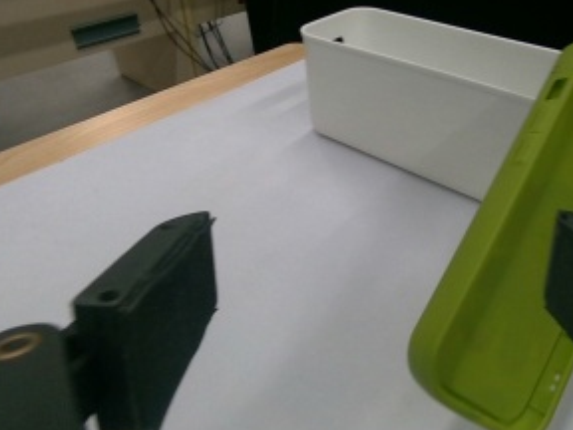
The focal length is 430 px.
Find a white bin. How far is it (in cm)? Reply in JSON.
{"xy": [424, 86], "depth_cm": 30.2}
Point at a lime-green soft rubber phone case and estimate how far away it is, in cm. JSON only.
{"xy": [492, 351], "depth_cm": 16.1}
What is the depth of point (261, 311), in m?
0.254
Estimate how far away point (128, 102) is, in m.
1.763
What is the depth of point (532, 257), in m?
0.171
